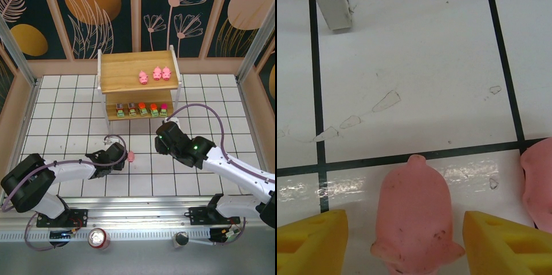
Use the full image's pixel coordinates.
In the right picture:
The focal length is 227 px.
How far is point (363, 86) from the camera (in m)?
0.12
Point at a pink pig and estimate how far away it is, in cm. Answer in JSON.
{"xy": [415, 220], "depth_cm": 8.2}
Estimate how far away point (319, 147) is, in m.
0.11
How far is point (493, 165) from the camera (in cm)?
11.2
